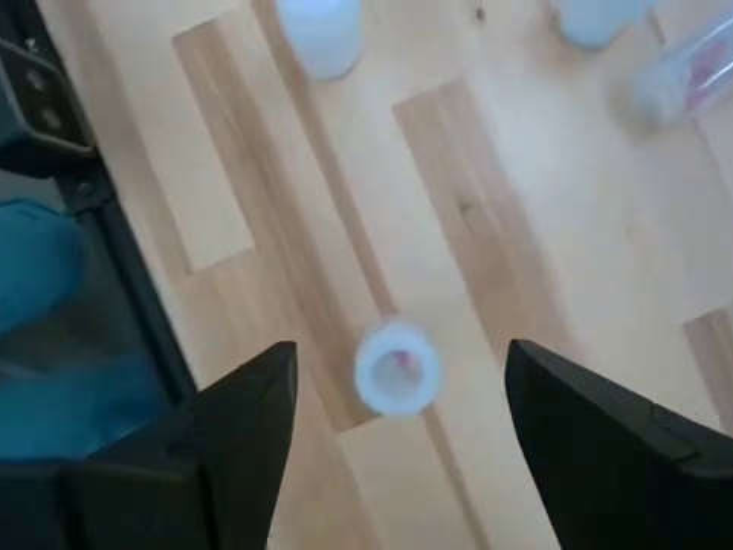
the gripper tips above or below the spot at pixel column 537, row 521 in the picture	above
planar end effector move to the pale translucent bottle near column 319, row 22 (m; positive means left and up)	(0.025, 0.081)
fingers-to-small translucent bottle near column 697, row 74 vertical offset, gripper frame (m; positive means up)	0.065
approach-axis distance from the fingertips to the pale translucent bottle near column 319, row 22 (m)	0.114
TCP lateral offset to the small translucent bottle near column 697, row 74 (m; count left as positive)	-0.153
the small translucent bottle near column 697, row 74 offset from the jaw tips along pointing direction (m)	0.162
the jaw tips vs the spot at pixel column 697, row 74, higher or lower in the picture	lower
